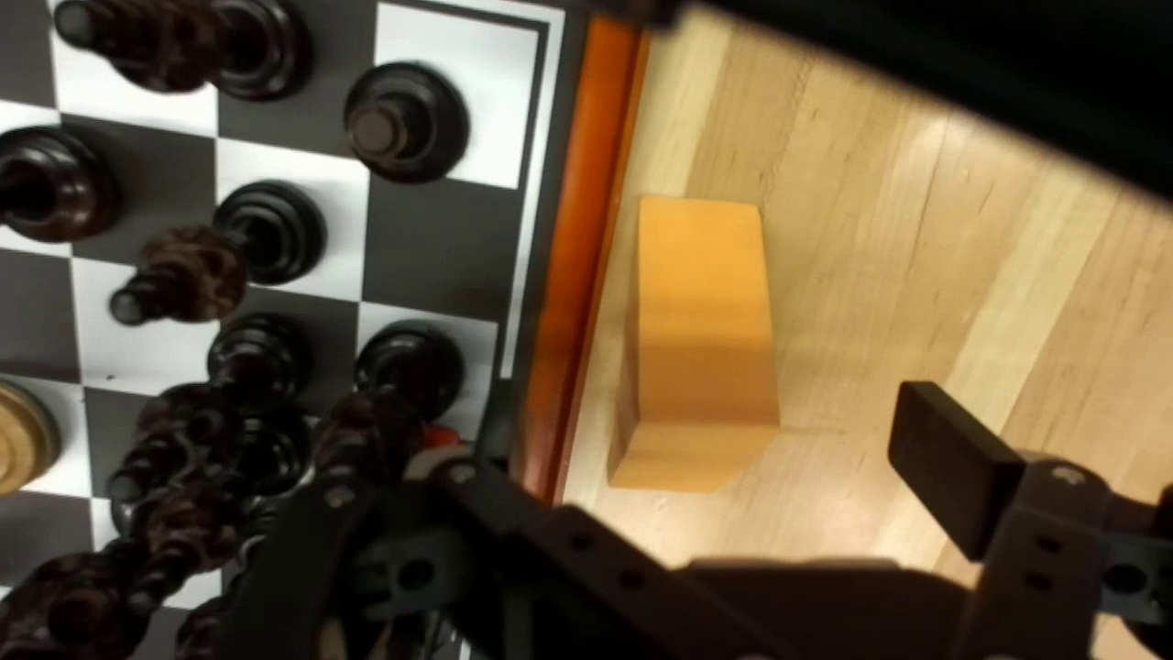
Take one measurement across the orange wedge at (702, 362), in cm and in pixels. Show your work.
Actual size ≈ 9.2 cm
Endpoints: (687, 492), (722, 201)
Size in pixels = √((722 − 687)² + (492 − 201)²) = 293 px
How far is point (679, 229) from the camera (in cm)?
20.4
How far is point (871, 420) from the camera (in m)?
0.235
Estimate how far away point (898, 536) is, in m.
0.251
